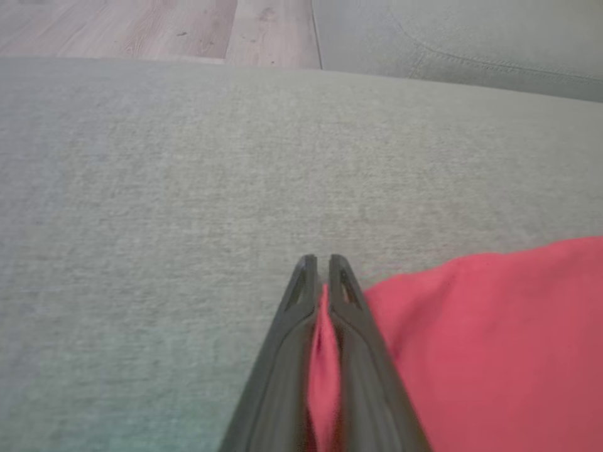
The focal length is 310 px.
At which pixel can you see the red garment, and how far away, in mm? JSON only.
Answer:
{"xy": [548, 339], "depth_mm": 95}

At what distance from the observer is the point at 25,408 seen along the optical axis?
7.9 centimetres

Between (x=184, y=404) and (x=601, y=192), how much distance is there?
21.1 centimetres

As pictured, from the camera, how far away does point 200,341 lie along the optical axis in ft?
0.301

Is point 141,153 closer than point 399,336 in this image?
No

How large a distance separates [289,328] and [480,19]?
488 mm

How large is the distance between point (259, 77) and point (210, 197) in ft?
0.347

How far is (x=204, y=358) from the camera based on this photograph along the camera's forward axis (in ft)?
0.292

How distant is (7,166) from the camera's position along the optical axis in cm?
13.2

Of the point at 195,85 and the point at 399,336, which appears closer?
the point at 399,336

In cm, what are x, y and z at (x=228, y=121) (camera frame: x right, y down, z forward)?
(-3.7, -5.3, 16.2)

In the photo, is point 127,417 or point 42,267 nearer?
point 127,417

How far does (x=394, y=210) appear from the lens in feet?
0.423

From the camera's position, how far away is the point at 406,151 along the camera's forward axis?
0.156 metres

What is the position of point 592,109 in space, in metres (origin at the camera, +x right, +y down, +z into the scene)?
(0.217, -0.088, 0.213)

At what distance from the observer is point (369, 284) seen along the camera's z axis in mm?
107

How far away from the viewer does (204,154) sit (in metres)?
0.144

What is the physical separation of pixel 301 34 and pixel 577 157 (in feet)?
3.721
